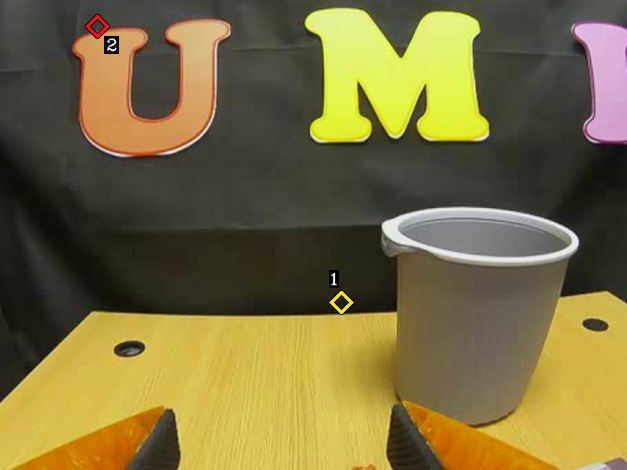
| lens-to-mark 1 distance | 29.4 inches. |
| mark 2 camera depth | 27.6 inches. |
